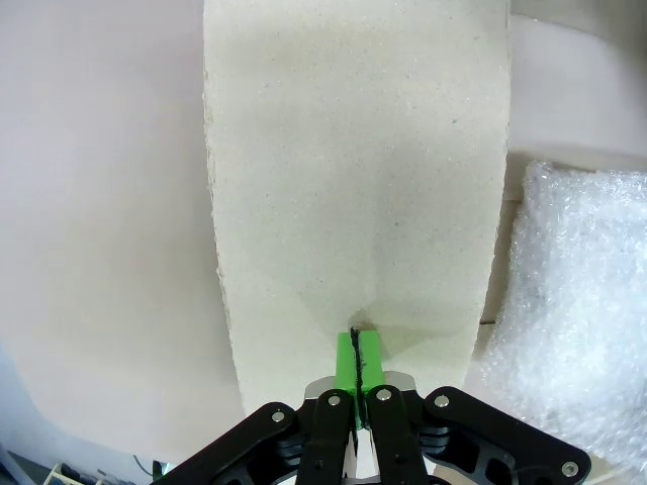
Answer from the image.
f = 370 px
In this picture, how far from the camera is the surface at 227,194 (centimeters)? Approximately 13.7 centimeters
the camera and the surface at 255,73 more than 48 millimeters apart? Yes
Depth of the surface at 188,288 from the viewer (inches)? Approximately 10.5 inches
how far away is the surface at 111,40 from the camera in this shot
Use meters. Approximately 0.196 meters
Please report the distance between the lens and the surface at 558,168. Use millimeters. Approximately 210 millimeters
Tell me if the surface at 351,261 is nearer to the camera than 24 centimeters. Yes
